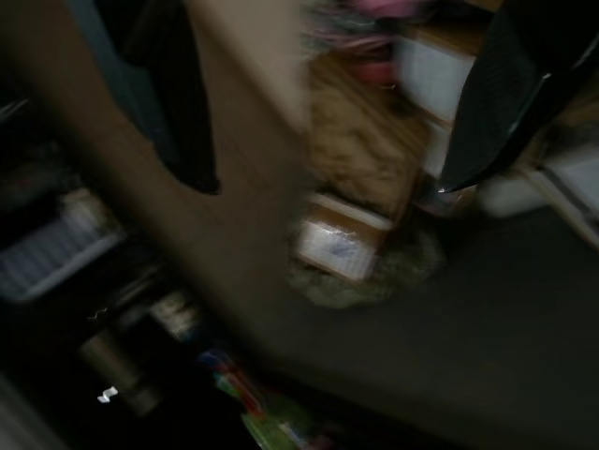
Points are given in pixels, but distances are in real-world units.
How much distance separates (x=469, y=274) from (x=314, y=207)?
377 mm

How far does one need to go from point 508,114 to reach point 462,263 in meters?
0.84

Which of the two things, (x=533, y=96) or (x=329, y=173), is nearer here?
(x=533, y=96)

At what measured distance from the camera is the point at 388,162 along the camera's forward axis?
826 mm

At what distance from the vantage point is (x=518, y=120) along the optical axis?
0.08 meters

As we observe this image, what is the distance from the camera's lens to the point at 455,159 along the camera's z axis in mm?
106

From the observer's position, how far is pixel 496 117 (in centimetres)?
8.1

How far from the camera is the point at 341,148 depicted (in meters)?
0.86

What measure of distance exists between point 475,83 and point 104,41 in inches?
3.18

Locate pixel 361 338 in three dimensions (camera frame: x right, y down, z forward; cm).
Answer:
(14.5, 25.5, 88.1)

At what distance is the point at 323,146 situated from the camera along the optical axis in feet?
2.87

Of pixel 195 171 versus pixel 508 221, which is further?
pixel 508 221

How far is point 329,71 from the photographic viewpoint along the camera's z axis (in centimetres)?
82.8

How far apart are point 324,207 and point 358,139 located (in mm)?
175

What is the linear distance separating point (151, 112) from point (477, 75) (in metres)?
0.07

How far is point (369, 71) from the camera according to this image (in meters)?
0.83

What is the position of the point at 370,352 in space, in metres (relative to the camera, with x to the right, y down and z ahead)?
(0.159, 0.277, 0.846)

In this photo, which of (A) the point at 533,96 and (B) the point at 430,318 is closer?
(A) the point at 533,96

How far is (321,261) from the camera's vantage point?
0.87m

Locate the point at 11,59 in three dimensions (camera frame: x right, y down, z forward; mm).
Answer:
(-848, -504, 1076)

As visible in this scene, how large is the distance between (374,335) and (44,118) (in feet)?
3.76
